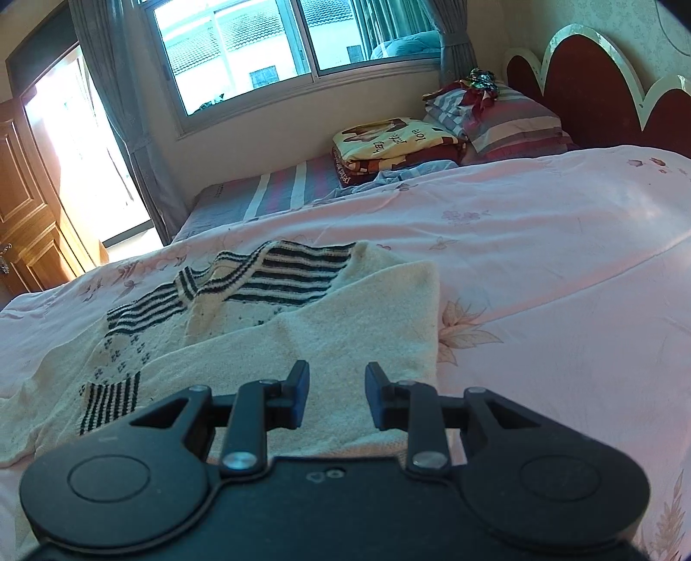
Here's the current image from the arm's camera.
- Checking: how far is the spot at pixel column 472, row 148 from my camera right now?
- Roughly 1157 mm
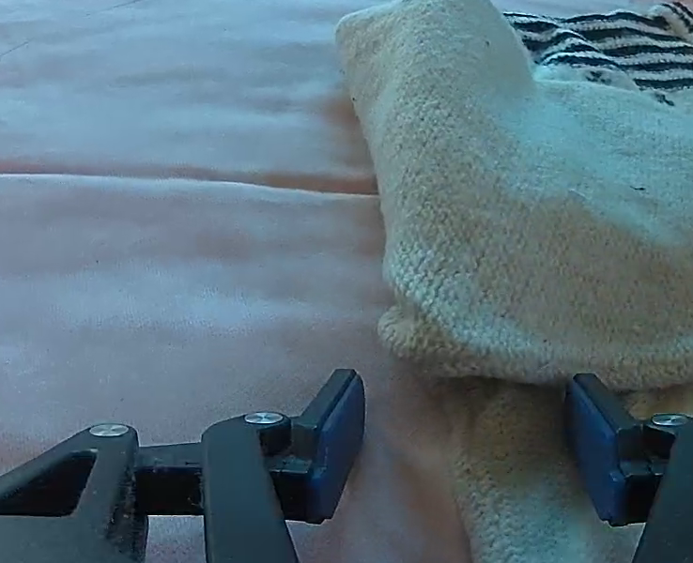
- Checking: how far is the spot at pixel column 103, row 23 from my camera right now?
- Roughly 306 mm
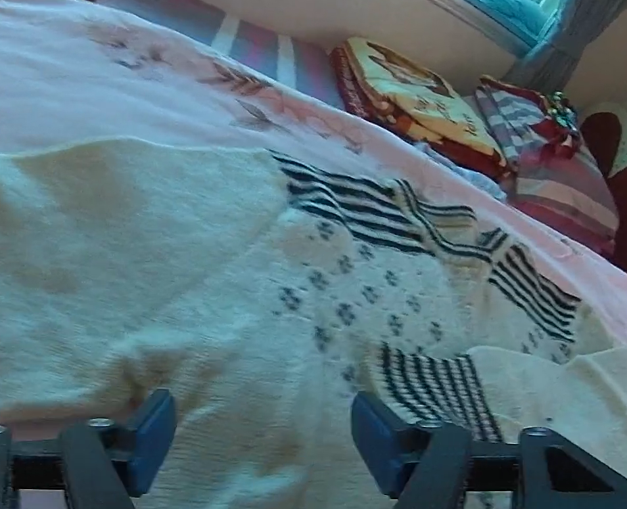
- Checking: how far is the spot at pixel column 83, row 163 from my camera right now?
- Roughly 221 mm
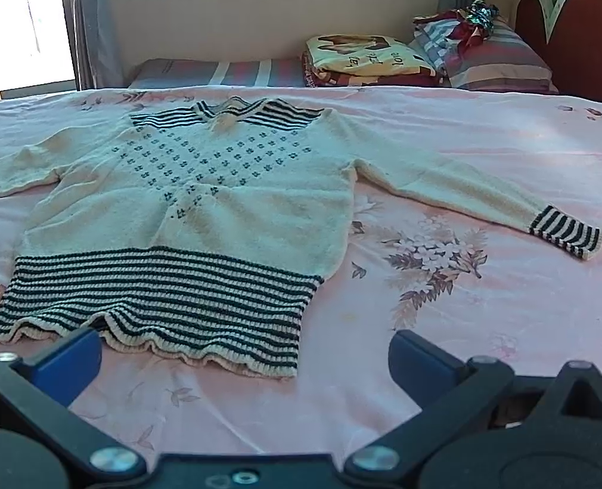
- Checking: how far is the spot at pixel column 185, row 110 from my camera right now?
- Roughly 748 mm
